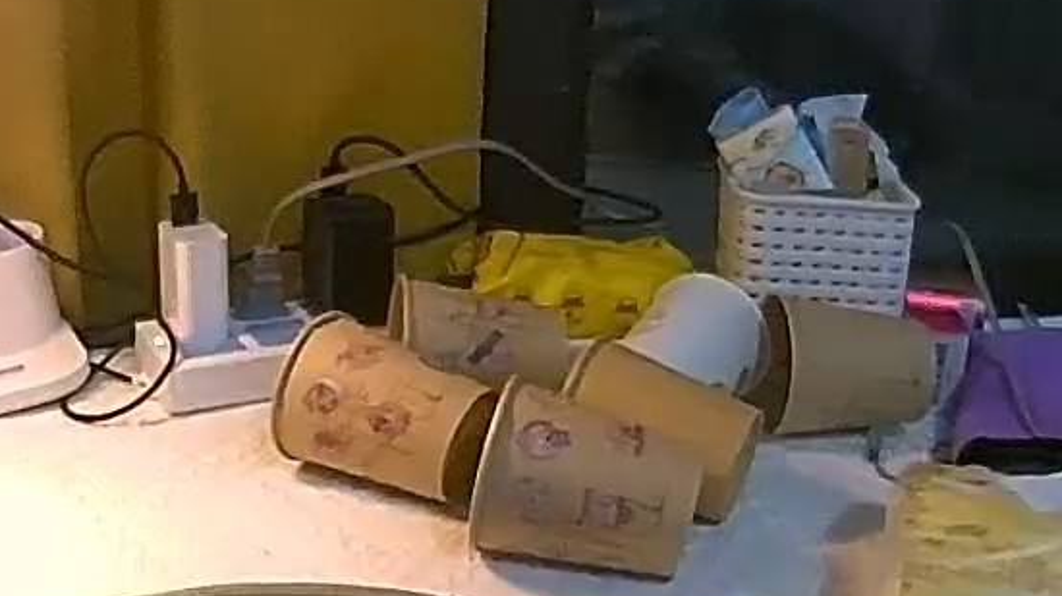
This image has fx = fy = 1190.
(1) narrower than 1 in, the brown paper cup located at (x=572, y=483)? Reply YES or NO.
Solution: NO
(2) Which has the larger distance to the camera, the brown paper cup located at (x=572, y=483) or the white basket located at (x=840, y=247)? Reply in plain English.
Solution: Ranking the brown paper cup located at (x=572, y=483) and the white basket located at (x=840, y=247) by depth, the farther comes out as the white basket.
